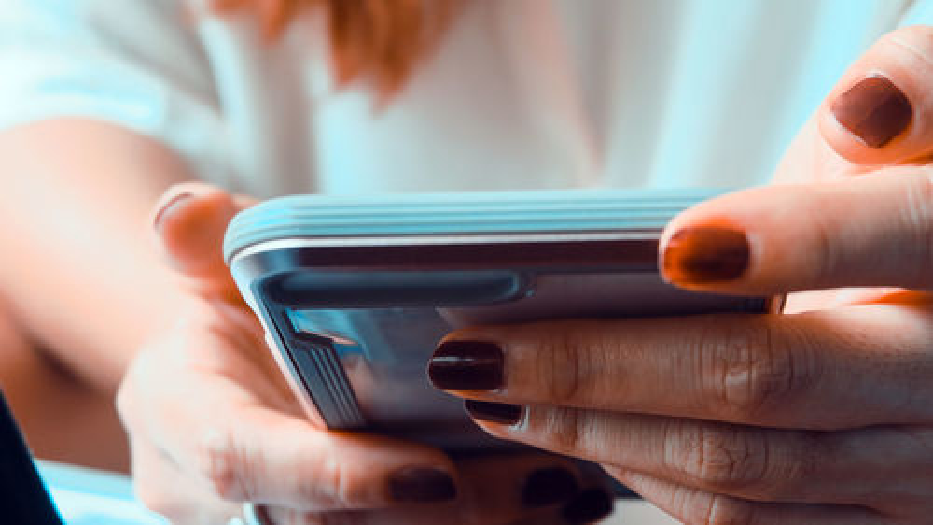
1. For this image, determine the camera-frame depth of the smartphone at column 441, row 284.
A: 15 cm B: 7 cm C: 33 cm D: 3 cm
A: 15 cm
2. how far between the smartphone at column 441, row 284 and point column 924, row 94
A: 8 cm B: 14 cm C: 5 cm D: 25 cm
A: 8 cm
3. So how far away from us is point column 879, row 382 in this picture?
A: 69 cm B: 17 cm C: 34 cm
B: 17 cm
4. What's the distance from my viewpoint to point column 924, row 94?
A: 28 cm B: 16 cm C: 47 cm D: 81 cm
B: 16 cm
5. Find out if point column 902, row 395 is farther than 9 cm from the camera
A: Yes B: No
A: Yes
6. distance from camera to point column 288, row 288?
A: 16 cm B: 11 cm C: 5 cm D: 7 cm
A: 16 cm
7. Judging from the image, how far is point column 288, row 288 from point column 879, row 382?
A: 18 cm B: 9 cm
B: 9 cm
